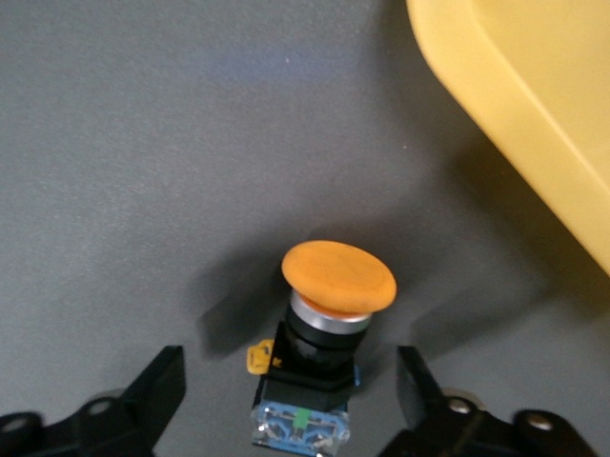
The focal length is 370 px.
1. Which sits further from the lens, the spot at (96, 265) or the yellow-capped button at pixel (339, 276)?
Of the yellow-capped button at pixel (339, 276) and the spot at (96, 265), the one farther from the camera is the spot at (96, 265).
2. Which one is deeper in the image, the spot at (587, 180) or the spot at (513, 197)?
In this photo, of the spot at (513, 197) and the spot at (587, 180), the more distant one is the spot at (513, 197).
3. Estimate the distance from the camera to the spot at (266, 28). Answer in centimeters.
The spot at (266, 28) is at a depth of 11.9cm.
4. What depth would a depth sensor at the camera report for the spot at (128, 43)? Answer in centimeters.
The camera is separated from the spot at (128, 43) by 12.1cm.
5. For this image, determine the depth of the spot at (168, 20). Answer in centimeters.
In this image, the depth of the spot at (168, 20) is roughly 11.8cm.
6. Where along the depth axis is the spot at (285, 402), counting from the camera? Answer in centimeters.
From where the picture was taken, the spot at (285, 402) is about 13.1cm away.
7. If you stretched a string from the spot at (266, 28) straight to the yellow-capped button at pixel (339, 276), how long would it be? Answer in centimeters.
The actual distance between the spot at (266, 28) and the yellow-capped button at pixel (339, 276) is close to 8.4cm.
8. Determine the distance from the spot at (285, 402) to the spot at (587, 180). Answer in centimeters.
A straight line from the spot at (285, 402) to the spot at (587, 180) would be 11.8cm long.
